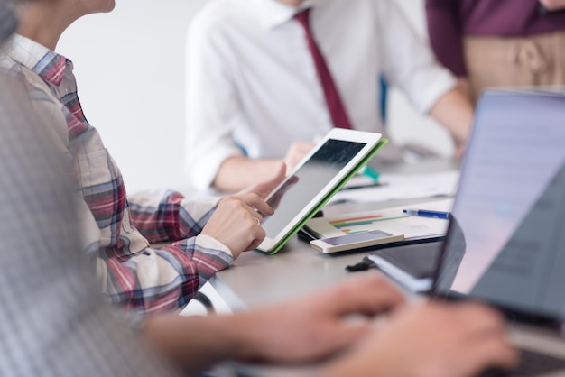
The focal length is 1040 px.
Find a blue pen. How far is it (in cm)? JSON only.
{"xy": [428, 214], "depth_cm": 146.1}
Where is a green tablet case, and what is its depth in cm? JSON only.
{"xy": [326, 198], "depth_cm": 136.7}
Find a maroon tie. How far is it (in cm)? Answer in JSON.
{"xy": [324, 76], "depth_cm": 213.7}
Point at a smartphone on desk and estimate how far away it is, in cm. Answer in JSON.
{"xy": [355, 241], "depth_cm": 134.5}
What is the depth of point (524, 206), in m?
1.082
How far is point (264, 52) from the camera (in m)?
2.130
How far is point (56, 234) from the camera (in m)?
0.940
